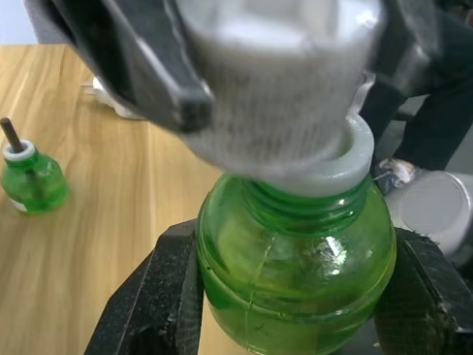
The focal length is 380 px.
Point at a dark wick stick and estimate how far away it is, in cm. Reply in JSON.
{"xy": [6, 124], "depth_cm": 25.9}
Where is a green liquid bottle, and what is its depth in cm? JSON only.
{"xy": [297, 248], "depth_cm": 6.7}
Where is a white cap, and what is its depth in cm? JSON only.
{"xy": [331, 177], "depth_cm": 5.8}
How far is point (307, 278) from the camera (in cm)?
6.8
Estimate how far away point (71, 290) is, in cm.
25.0
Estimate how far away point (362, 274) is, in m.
0.07
